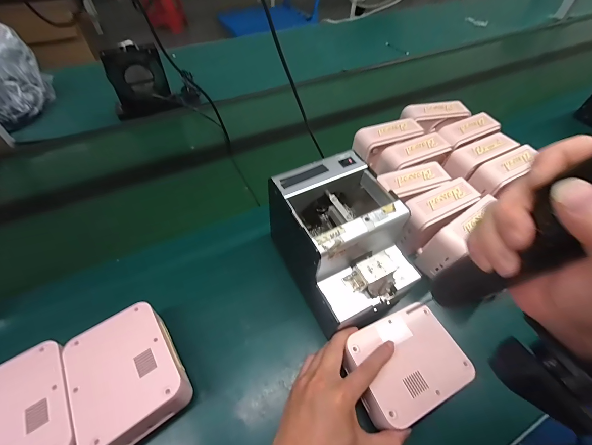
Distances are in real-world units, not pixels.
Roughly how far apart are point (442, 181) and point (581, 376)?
298 millimetres

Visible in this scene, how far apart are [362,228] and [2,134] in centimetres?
77.8

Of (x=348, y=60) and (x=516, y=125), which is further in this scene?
(x=516, y=125)

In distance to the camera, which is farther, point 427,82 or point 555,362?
point 427,82

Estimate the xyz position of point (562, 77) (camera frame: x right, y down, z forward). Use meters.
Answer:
(1.036, -0.563, 1.099)

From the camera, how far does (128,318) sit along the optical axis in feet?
1.115

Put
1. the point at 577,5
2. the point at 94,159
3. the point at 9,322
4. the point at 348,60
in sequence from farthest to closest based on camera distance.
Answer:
the point at 577,5 → the point at 348,60 → the point at 94,159 → the point at 9,322

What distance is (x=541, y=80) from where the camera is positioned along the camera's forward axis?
3.821ft

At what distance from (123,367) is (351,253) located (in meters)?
0.287

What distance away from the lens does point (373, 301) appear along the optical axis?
333mm

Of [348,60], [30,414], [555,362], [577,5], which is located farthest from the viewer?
[577,5]

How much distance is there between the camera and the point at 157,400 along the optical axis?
279mm

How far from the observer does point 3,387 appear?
29.4cm

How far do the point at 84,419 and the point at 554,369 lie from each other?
398 millimetres

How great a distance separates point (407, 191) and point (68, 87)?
96.0 cm

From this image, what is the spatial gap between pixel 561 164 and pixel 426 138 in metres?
0.339

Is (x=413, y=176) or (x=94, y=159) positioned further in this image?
(x=94, y=159)

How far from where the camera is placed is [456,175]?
1.539ft

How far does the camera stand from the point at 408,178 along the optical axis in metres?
0.425

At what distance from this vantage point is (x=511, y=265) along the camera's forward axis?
0.178 metres

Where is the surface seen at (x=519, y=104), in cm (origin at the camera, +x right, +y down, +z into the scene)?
(101.6, -53.6, 128.4)

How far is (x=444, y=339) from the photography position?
340 millimetres

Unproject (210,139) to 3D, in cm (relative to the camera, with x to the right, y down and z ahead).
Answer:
(-24.0, -23.5, 79.8)
